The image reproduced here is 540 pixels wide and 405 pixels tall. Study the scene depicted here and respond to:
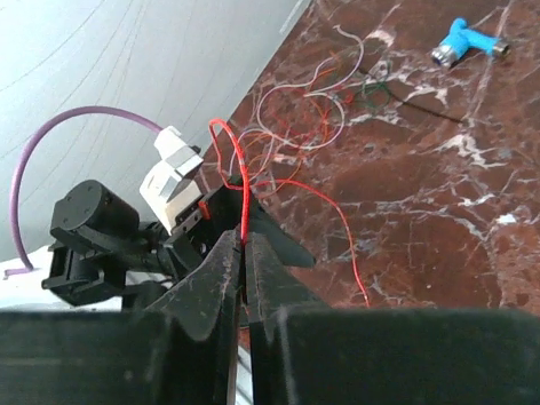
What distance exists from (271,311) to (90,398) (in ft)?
0.17

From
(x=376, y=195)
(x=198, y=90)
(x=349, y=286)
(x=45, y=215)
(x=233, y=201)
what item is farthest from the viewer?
(x=198, y=90)

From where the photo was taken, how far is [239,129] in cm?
90.3

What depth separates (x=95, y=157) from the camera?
829 mm

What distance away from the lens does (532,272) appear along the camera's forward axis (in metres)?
0.51

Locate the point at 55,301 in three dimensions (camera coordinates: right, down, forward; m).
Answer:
(-0.237, 0.109, 0.488)

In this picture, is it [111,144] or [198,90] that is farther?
[198,90]

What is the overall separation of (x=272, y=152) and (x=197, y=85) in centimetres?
24.2

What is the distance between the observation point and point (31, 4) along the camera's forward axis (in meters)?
0.67

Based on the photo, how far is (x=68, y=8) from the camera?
0.71 m

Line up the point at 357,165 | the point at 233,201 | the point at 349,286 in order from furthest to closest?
the point at 357,165 > the point at 349,286 > the point at 233,201

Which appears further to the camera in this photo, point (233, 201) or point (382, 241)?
point (382, 241)

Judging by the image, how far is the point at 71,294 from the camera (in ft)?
1.57

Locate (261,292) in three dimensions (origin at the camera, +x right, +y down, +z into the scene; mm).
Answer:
(-2, 18, 90)

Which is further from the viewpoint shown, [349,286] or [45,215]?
[45,215]

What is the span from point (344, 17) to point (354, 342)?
94.9 cm

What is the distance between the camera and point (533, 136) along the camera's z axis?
1.910 feet

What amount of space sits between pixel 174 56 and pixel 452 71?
0.51 meters

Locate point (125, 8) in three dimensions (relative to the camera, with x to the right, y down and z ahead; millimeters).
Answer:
(-257, -345, 770)

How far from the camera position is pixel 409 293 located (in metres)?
0.57

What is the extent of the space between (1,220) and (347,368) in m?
0.87

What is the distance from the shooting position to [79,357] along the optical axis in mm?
31

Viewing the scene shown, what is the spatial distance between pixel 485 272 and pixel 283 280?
20.08 inches
